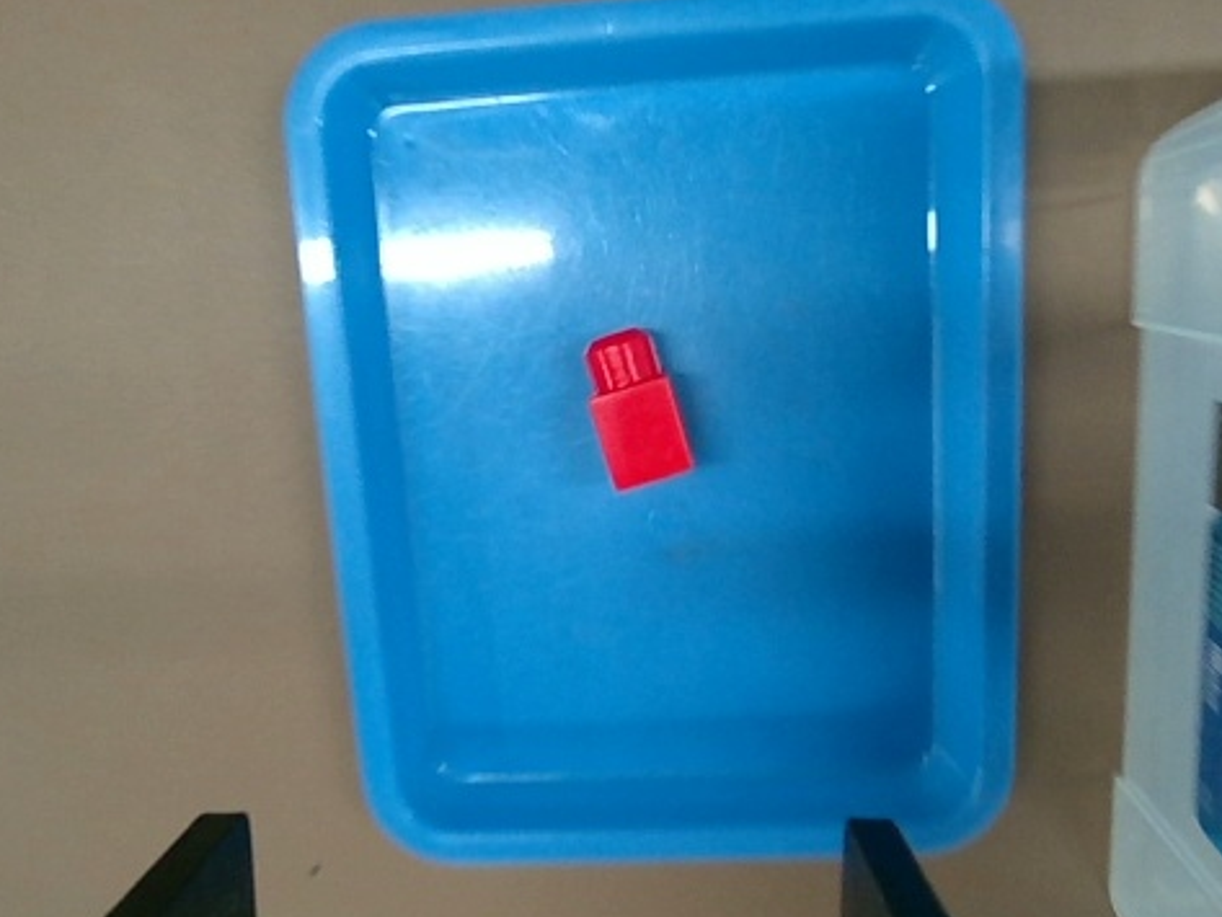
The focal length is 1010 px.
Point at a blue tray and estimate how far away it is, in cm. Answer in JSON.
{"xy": [551, 721], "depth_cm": 43.1}
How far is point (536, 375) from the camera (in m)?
0.402
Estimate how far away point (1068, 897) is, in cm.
43.5
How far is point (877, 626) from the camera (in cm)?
41.3
